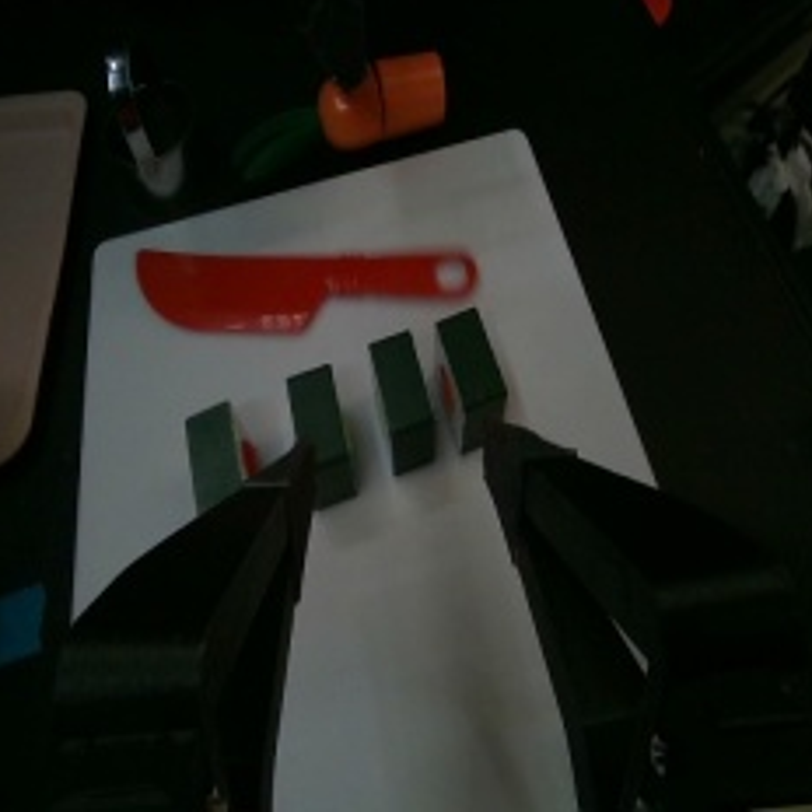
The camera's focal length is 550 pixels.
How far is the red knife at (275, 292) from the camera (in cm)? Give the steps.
True span ≈ 18.8 cm
Opposite edges: (145, 292), (474, 292)
Span in pixels = 474 - 145 = 329 px
Depth = focal length × true span / span in pixels = 550 × 18.8 / 329 = 31.4 cm
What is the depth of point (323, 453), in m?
0.233
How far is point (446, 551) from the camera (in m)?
0.256
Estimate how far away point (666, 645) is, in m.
0.071
